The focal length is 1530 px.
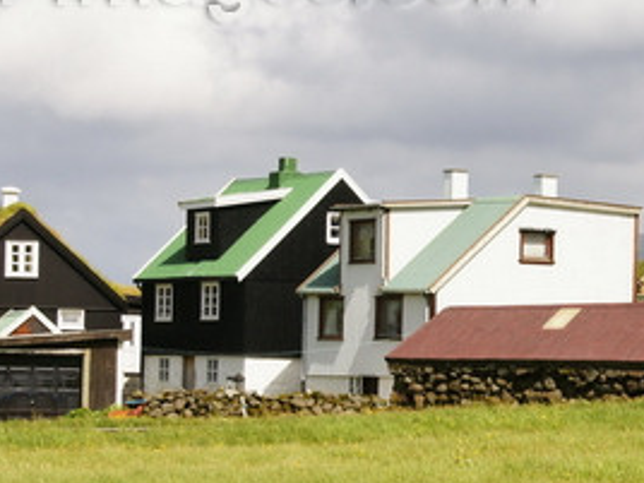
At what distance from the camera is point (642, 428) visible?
32.8 m

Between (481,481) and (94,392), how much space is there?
44.9 m

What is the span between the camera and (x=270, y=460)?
27531 mm

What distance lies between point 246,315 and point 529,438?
37.1 metres

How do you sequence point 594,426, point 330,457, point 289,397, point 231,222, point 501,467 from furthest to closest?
point 231,222
point 289,397
point 594,426
point 330,457
point 501,467

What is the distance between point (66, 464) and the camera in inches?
1076

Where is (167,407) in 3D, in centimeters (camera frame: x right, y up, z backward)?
(-619, -668, -6230)

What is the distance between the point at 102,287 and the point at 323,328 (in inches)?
657

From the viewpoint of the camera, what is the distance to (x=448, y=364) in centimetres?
5235

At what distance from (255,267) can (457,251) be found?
12.1m

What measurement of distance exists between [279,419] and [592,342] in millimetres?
13226

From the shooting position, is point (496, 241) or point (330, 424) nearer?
point (330, 424)

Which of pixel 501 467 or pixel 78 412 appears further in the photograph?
pixel 78 412

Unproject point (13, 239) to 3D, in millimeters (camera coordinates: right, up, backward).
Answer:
(-14264, 80, -72980)

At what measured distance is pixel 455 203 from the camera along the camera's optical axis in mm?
61093

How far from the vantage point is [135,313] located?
79884mm

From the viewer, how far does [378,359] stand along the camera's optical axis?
5983 centimetres

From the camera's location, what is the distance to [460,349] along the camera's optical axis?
171 ft

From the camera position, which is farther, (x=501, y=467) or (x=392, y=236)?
(x=392, y=236)

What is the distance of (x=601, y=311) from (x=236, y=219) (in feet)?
79.7

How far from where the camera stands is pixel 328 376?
6184 centimetres

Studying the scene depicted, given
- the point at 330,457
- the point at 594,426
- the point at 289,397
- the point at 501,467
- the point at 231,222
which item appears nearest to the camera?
the point at 501,467

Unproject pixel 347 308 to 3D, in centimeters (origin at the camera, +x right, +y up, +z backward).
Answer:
(102, -270, -6147)
